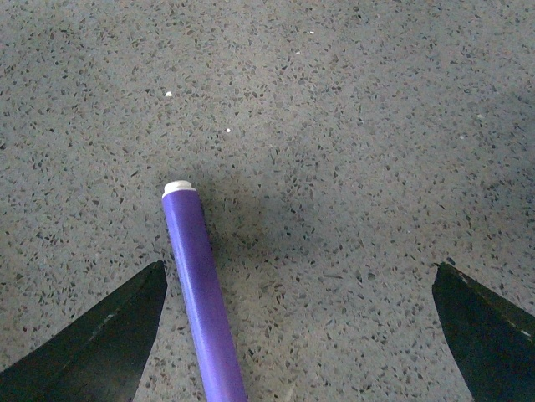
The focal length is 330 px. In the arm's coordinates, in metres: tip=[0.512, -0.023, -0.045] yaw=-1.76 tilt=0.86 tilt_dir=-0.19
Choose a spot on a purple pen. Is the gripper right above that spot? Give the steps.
Purple pen: pixel (196, 264)
Going straight down, the gripper lands at: (284, 290)
Offset right in the picture ≈ -0.037 m
Offset up in the picture ≈ 0.009 m
Picture right, in the arm's axes = (cos(yaw), sin(yaw)) = (cos(-1.76), sin(-1.76)) = (-0.188, -0.982)
Picture up, in the arm's axes = (-sin(yaw), cos(yaw)) = (0.982, -0.188)
Move = offset right × picture right + offset up × picture up = -0.037 × (-0.188, -0.982) + 0.009 × (0.982, -0.188) = (0.016, 0.035) m
New position = tip + move = (0.512, -0.023) + (0.016, 0.035) = (0.528, 0.012) m
Distance to move = √(0.016² + 0.035²) = 0.038 m
Lined up (within 0.02 m)? 0.038 ≥ 0.02, so no
